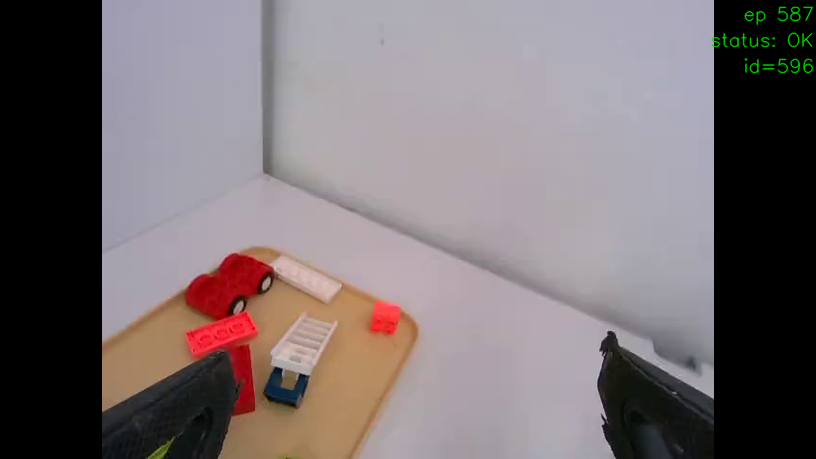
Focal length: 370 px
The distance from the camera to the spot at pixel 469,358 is 46 centimetres.
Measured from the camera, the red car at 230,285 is 43 centimetres away.
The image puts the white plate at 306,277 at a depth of 49 centimetres.
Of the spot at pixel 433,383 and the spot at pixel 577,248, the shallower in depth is the spot at pixel 433,383.
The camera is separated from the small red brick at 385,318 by 44 centimetres.
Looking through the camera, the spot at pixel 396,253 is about 60 centimetres away.
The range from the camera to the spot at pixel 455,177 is 59 centimetres.
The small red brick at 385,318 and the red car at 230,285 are 18 centimetres apart.
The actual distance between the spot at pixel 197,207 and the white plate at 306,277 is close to 24 centimetres.
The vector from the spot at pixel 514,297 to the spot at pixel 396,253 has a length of 20 centimetres.
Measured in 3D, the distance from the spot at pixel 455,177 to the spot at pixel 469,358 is 28 centimetres.
